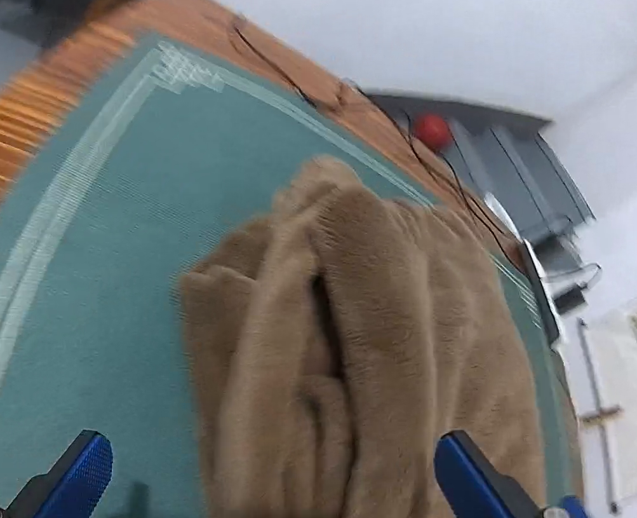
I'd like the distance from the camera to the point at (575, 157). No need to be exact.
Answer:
170 cm.
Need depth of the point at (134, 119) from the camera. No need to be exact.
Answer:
26 cm.
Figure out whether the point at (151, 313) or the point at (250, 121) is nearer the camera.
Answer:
The point at (151, 313).
